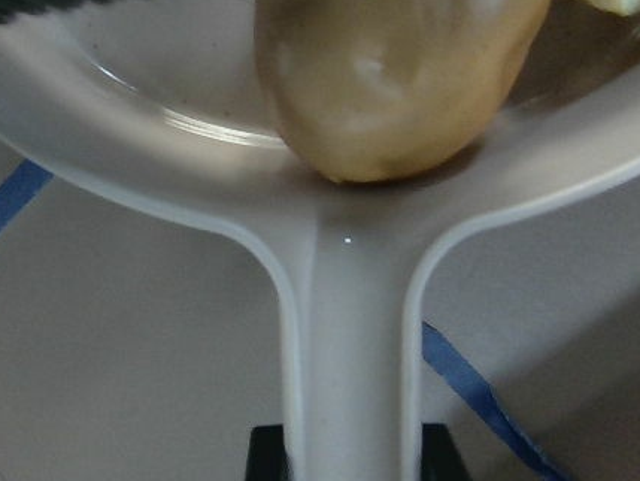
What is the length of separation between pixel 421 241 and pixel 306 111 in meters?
0.042

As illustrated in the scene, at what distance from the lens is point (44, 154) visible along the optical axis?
15.5 centimetres

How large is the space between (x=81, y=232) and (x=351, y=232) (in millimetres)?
105

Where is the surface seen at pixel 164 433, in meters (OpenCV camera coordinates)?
(-0.055, 0.068, 0.246)

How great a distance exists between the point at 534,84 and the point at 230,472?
166 mm

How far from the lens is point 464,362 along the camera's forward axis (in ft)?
0.762

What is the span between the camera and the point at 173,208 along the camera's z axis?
6.23 inches

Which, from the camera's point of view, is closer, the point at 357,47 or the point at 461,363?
the point at 357,47

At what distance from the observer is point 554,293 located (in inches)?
8.81

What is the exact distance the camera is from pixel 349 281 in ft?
0.522

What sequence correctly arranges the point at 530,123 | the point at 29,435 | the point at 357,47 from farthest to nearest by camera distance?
1. the point at 29,435
2. the point at 530,123
3. the point at 357,47

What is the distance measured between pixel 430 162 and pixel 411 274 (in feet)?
0.107

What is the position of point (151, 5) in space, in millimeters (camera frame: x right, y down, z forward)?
(-49, -68, 199)

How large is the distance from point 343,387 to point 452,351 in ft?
0.283

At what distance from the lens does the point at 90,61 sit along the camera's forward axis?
0.651ft

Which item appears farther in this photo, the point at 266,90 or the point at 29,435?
the point at 29,435

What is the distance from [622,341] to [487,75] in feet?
0.362

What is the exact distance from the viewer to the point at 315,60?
0.535 feet

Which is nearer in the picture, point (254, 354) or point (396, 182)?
point (396, 182)

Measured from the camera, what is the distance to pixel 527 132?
0.616 ft

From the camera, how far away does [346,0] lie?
6.33 inches

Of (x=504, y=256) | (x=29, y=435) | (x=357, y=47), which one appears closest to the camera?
(x=357, y=47)

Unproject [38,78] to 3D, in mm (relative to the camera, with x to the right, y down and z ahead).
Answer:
(-74, -42, 178)
